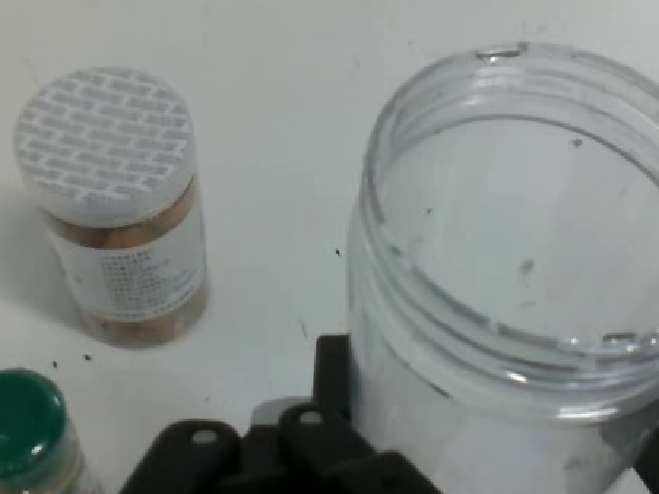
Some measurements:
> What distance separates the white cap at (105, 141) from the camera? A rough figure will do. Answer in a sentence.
From the lens, the white cap at (105, 141) is about 33 centimetres away.
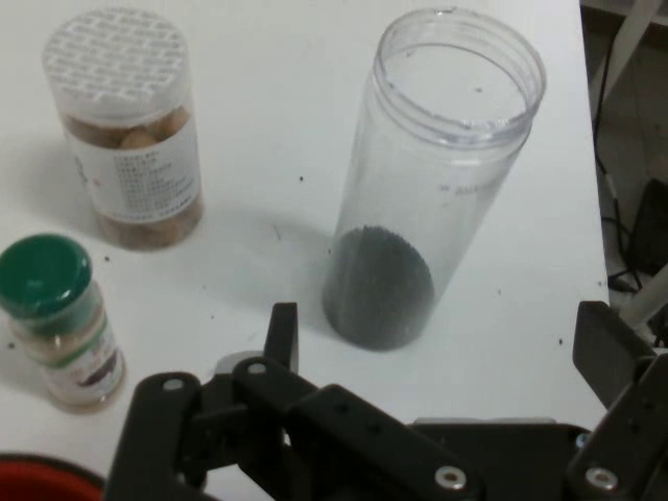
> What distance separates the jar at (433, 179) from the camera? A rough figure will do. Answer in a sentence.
From the lens, the jar at (433, 179) is about 23 centimetres away.
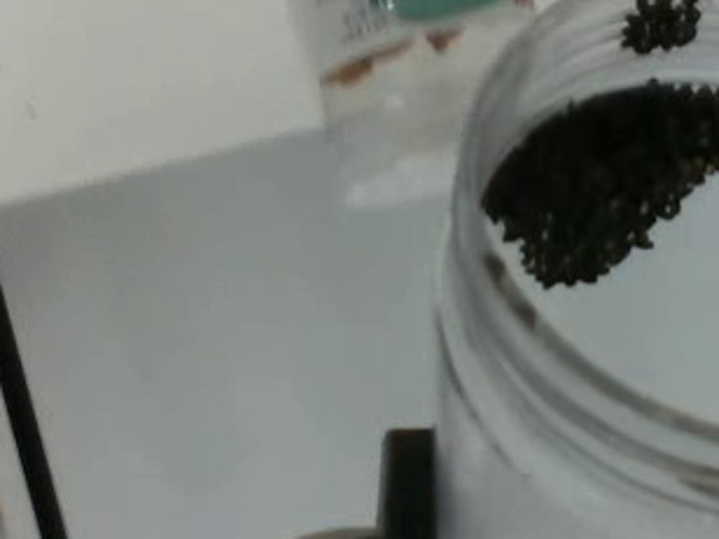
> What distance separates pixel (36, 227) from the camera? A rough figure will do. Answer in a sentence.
From the lens, pixel (36, 227) is about 101 centimetres away.
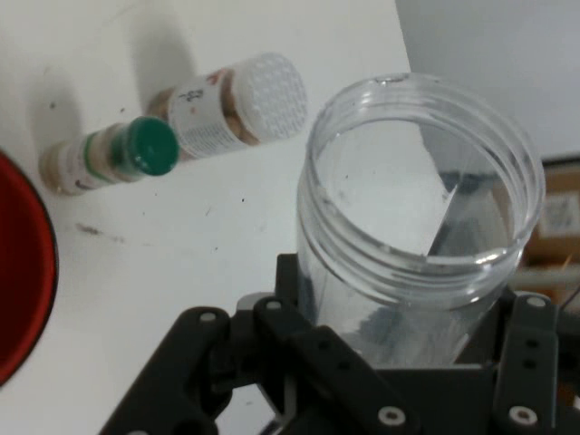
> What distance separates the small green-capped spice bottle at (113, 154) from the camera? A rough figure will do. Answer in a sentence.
From the lens, the small green-capped spice bottle at (113, 154) is about 33 centimetres away.
